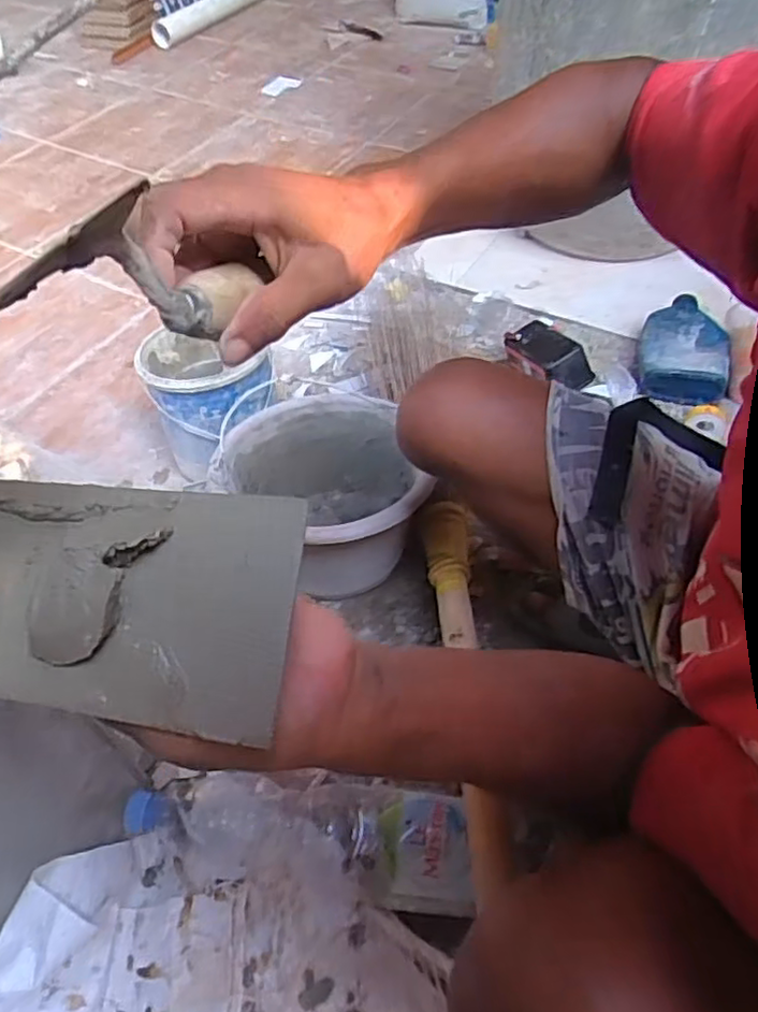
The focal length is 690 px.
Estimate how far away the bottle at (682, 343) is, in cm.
109.4
